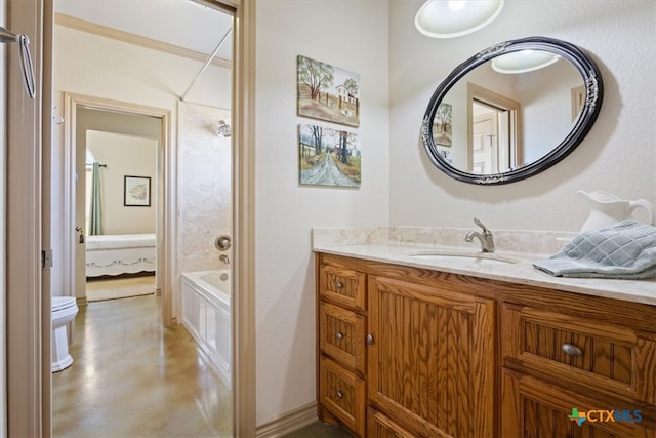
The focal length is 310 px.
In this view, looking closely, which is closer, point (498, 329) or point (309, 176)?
point (498, 329)

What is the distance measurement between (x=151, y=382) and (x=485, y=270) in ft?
7.15

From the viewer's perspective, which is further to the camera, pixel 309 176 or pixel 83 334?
pixel 83 334

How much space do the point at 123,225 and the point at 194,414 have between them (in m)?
5.70

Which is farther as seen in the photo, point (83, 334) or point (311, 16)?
point (83, 334)

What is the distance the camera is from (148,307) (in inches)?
145

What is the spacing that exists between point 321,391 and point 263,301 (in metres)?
0.60

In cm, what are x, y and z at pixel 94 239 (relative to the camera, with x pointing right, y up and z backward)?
(-384, -34, -505)

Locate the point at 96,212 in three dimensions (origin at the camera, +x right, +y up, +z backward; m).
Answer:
(-4.49, 0.12, -5.96)

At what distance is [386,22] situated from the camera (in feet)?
6.81

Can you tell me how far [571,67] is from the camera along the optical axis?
130cm

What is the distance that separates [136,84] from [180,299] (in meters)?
2.14

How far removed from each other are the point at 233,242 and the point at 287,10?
127 cm

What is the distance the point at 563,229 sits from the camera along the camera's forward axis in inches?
52.2

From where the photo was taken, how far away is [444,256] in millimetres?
1581

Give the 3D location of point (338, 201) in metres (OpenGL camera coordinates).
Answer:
(0.06, 0.10, -1.83)

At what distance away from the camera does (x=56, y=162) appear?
2.67 m

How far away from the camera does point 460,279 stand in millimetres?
1047

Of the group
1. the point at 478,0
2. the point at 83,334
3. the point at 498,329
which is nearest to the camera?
the point at 498,329

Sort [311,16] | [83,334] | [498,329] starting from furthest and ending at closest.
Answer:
[83,334]
[311,16]
[498,329]

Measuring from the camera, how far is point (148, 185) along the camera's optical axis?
642cm

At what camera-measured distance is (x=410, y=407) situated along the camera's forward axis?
1.21 metres

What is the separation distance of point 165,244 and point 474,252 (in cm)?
276
